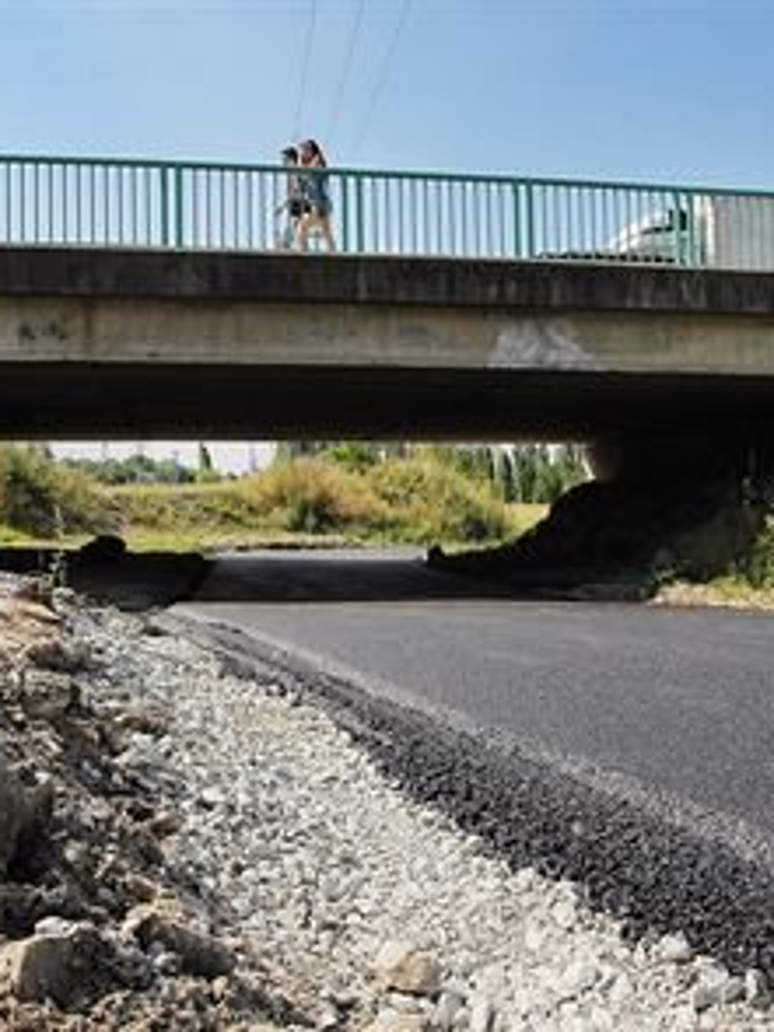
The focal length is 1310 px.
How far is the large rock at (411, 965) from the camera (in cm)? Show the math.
Endpoints: (372, 968), (442, 968)
Actual size ≈ 17.0 cm
Apparent size = 442 − 372 = 70 px
Depth = focal length × actual size / apparent size = 1310 × 17.0 / 70 = 318.1 cm
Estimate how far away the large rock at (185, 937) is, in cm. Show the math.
Endpoints: (126, 914), (231, 972)
Actual size ≈ 27.3 cm
Apparent size = √((231 − 126)² + (972 − 914)²) = 120 px
Depth = focal length × actual size / apparent size = 1310 × 27.3 / 120 = 298.0 cm
